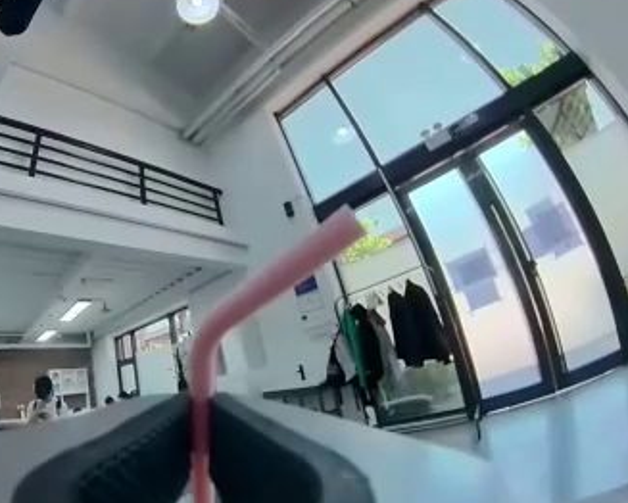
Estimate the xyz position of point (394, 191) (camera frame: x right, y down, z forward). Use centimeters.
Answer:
(88.4, -64.0, 325.2)

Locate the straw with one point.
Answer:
[250, 300]

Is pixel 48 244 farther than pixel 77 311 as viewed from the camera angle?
No

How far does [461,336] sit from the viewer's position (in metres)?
2.793

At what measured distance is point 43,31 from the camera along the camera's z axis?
2.211 metres

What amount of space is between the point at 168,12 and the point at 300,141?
9.034 ft

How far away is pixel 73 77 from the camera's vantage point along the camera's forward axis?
8.572 ft

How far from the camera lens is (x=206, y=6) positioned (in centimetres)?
263.7

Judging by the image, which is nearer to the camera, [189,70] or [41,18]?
[41,18]

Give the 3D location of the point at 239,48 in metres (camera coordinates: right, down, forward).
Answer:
(-1.012, -3.367, 4.120)

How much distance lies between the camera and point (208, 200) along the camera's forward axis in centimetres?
387.7

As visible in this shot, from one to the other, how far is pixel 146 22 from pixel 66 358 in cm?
708.2

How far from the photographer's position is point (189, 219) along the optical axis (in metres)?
3.081

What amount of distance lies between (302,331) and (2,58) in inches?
222.43

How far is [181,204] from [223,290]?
1335 mm

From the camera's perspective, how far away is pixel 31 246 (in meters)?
1.985

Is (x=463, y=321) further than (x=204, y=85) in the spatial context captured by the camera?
No

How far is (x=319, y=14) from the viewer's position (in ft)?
10.300
